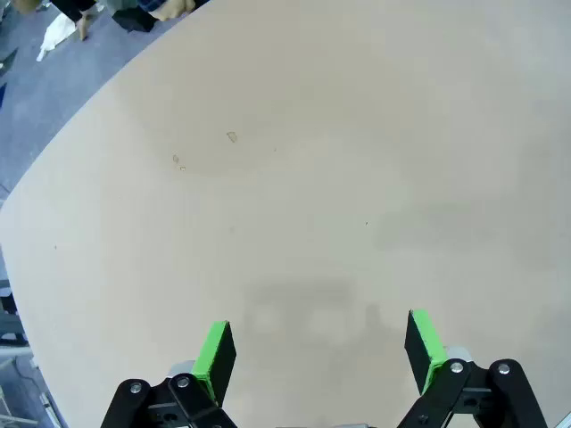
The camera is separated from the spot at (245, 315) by 9.6 inches.
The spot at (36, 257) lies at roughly 12.3 inches from the camera.
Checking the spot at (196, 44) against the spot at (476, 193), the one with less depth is the spot at (476, 193).
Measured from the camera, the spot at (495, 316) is 7.9 inches away.
